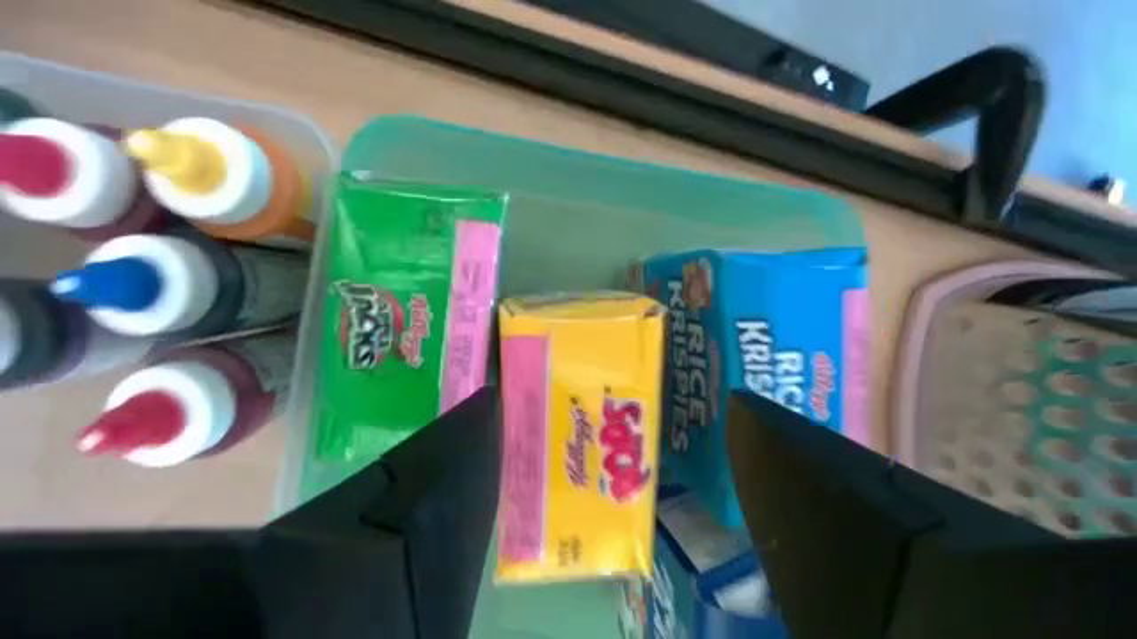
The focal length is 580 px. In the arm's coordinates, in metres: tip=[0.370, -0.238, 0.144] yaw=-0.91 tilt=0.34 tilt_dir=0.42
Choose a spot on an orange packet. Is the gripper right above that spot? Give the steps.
Orange packet: at (581, 339)
Going straight down, the gripper lands at: (600, 390)
Offset right in the picture: about -0.004 m
Offset up in the picture: about 0.012 m
Picture right, in the arm's axes = (cos(yaw), sin(yaw)) = (cos(-0.91), sin(-0.91)) = (0.614, -0.790)
Picture up, in the arm's axes = (-sin(yaw), cos(yaw)) = (0.790, 0.614)
Move = offset right * picture right + offset up * picture up = -0.004 * (0.614, -0.790) + 0.012 * (0.790, 0.614) = (0.007, 0.011) m
Goal = tip + move = (0.370, -0.238) + (0.007, 0.011) = (0.377, -0.227) m
Length of the move = sqrt(0.007^2 + 0.011^2) = 0.013 m
Lined up (within 0.02 m)? 0.013 < 0.02, so yes
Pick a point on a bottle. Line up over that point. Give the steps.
Bottle: at (199, 400)
Going straight down, the gripper lands at: (600, 390)
Offset right in the picture: about -0.106 m
Offset up in the picture: about -0.005 m
Picture right, in the arm's axes = (cos(yaw), sin(yaw)) = (cos(-0.91), sin(-0.91)) = (0.614, -0.790)
Picture up, in the arm's axes = (-sin(yaw), cos(yaw)) = (0.790, 0.614)
Move = offset right * picture right + offset up * picture up = -0.106 * (0.614, -0.790) + (-0.005) * (0.790, 0.614) = (-0.069, 0.081) m
Goal = tip + move = (0.370, -0.238) + (-0.069, 0.081) = (0.301, -0.157) m
Length of the move = sqrt((-0.069)^2 + 0.081^2) = 0.106 m
Lined up already (within 0.02 m)? 0.106 >= 0.02, so no
